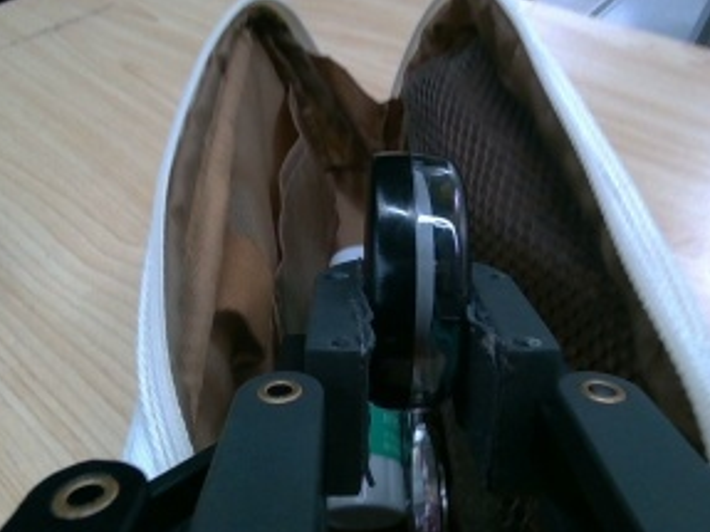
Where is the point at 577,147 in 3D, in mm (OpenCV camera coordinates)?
(47, -25, 114)

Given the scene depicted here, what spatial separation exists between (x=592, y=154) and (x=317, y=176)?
11.9cm

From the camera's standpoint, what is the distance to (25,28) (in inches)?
15.69

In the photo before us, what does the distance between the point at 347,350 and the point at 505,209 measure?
8.2cm

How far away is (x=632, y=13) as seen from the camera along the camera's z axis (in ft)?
5.566

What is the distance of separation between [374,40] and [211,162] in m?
0.277

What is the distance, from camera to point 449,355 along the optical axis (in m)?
0.091

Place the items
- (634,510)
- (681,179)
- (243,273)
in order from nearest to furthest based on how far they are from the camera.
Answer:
(634,510) < (243,273) < (681,179)

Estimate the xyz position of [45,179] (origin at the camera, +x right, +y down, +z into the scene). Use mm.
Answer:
(-161, -45, 283)

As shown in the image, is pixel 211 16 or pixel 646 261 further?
pixel 211 16

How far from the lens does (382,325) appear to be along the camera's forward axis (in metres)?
0.090

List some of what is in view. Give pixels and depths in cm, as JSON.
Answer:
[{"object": "green label", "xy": [387, 436], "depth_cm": 14.7}]

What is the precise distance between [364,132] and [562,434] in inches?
7.40

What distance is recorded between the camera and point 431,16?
0.198 meters

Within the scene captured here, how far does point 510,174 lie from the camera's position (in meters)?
0.145

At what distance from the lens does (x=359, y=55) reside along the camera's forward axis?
35.6 cm

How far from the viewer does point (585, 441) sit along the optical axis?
0.063 meters

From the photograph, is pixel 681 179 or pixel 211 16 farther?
pixel 211 16
